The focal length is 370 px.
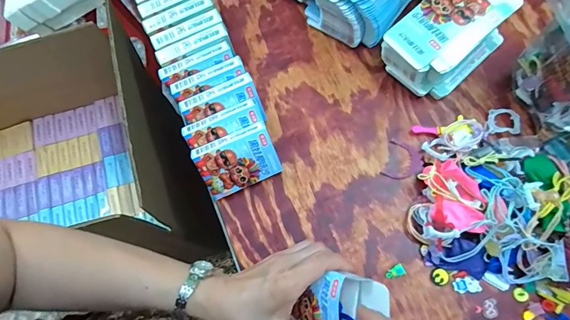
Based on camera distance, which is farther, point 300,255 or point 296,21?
point 296,21

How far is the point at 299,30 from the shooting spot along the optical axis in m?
0.532

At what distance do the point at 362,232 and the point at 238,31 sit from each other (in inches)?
13.12

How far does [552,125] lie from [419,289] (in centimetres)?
25.4

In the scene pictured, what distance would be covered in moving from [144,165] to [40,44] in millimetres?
242

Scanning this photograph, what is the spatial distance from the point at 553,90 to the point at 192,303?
463 millimetres

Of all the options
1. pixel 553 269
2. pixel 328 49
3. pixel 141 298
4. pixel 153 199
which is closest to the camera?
pixel 141 298

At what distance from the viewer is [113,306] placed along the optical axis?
0.335 metres

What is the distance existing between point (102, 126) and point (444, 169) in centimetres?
66.4

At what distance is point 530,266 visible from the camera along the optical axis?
1.331ft

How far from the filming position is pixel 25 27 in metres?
0.553

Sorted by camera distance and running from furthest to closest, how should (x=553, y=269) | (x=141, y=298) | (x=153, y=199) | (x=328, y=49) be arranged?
(x=153, y=199), (x=328, y=49), (x=553, y=269), (x=141, y=298)

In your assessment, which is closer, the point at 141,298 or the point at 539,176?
the point at 141,298

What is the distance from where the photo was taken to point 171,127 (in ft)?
2.132

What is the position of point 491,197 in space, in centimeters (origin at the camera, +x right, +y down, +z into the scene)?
(22.7, 4.2, 40.3)

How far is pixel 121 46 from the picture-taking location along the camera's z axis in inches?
22.19

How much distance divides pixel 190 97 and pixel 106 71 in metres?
0.313

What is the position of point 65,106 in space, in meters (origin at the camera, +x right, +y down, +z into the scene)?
(-0.456, -0.112, 0.759)

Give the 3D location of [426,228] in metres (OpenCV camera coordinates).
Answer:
(0.162, 0.078, 0.419)

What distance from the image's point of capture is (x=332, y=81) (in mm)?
507

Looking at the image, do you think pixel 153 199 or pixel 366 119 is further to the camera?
pixel 153 199

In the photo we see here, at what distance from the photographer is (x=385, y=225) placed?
0.449 meters

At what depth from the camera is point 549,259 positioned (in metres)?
0.397
